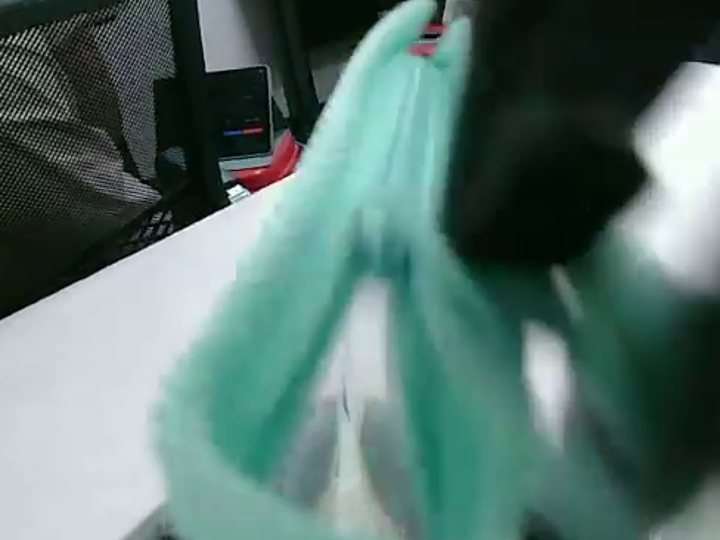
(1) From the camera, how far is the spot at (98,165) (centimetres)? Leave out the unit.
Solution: 67.3
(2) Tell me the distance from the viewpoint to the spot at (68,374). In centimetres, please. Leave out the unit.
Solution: 37.5
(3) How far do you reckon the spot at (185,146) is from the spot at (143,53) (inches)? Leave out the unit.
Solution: 4.2
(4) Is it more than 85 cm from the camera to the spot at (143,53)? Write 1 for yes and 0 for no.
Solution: 0
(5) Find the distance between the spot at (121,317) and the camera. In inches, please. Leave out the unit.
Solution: 16.0
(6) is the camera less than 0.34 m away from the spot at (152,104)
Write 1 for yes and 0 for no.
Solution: 0
